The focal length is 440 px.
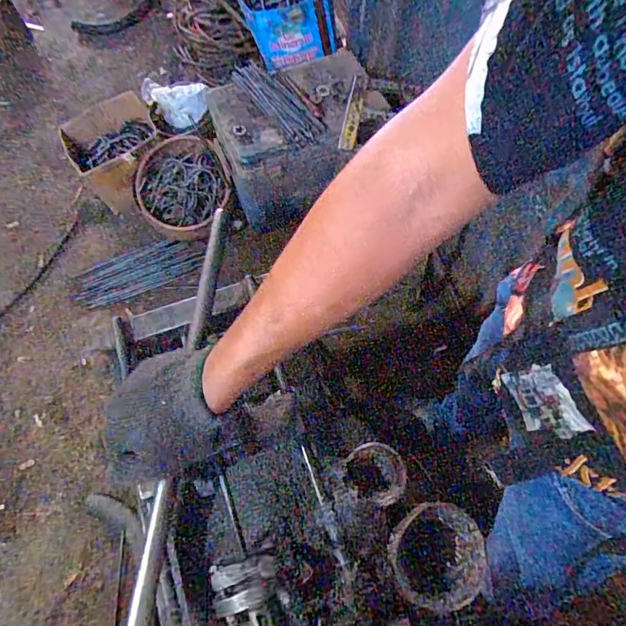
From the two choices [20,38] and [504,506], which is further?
[20,38]

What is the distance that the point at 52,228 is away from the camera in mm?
1582

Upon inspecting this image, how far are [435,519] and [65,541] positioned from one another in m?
1.091

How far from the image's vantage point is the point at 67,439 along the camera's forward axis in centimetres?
128.0

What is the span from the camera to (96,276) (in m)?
1.496

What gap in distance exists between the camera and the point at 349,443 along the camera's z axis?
61.7 centimetres

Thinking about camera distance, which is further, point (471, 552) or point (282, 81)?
point (282, 81)

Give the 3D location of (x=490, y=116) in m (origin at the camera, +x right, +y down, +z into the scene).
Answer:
(0.088, -0.098, 0.219)

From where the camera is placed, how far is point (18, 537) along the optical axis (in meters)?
1.154

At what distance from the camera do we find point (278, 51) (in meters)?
1.648

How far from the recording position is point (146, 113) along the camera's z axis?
1657 millimetres

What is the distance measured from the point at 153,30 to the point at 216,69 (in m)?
0.320

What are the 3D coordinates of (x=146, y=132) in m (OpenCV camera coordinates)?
(-0.582, -0.630, 1.535)

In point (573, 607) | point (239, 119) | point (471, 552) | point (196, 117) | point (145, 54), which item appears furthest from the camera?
point (145, 54)

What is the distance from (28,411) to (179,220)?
0.728 metres

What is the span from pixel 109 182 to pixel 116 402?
2.384 ft

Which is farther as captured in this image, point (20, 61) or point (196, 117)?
point (20, 61)

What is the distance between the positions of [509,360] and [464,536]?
23.8 cm

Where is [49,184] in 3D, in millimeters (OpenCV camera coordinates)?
(-1027, -501, 1713)

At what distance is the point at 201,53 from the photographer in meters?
1.872

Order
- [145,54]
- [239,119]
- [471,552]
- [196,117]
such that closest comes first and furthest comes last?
[471,552] → [239,119] → [196,117] → [145,54]

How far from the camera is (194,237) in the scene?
1.461 meters

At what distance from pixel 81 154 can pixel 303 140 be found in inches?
31.16
